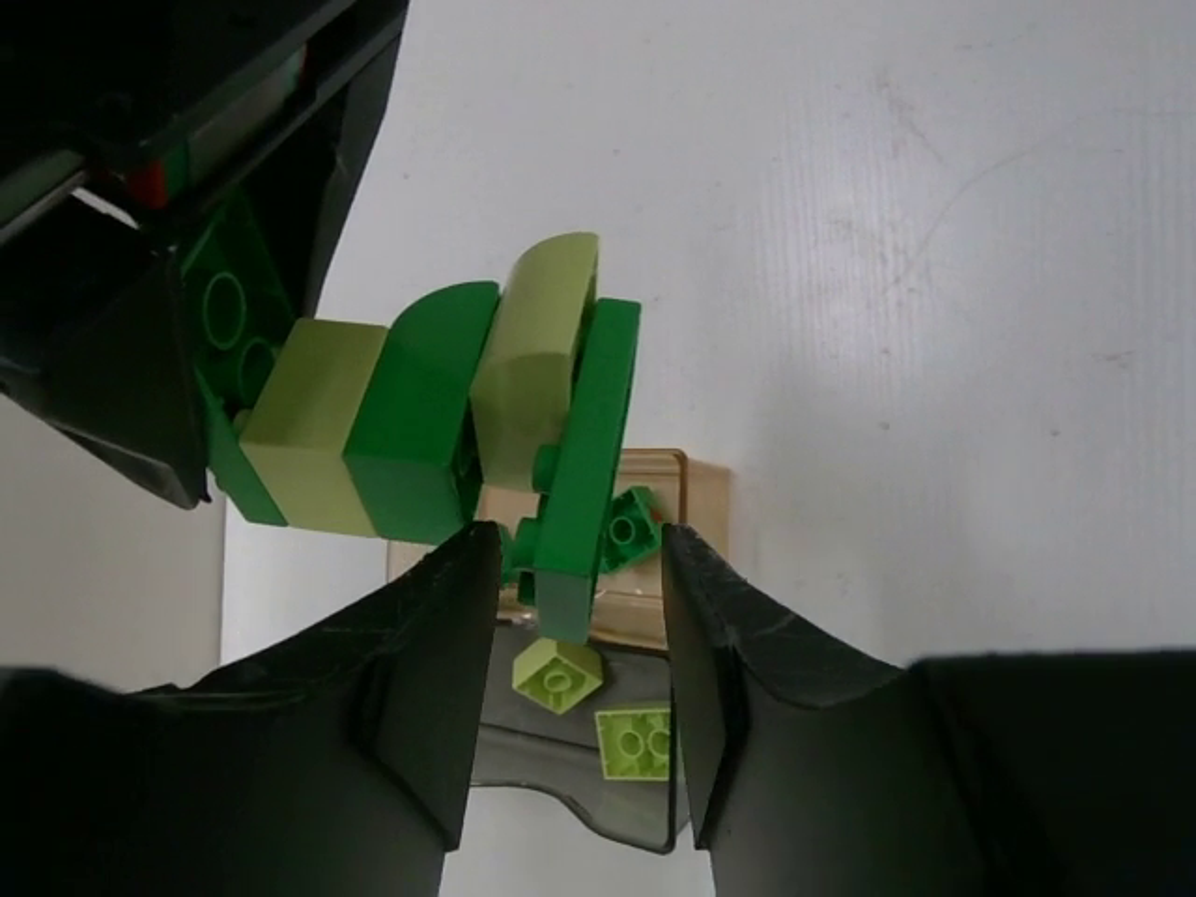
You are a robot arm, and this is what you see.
If you read the image row by row starting at the bottom edge, which of the bright green lego at (x=554, y=673) or the pale yellow-green curved lego at (x=520, y=391) comes up first? the bright green lego
Once the picture is rotated 180 degrees, which would have the smaller top-origin y pixel value, the pale yellow-green curved lego at (x=520, y=391) or the bright green lego at (x=554, y=673)? the bright green lego
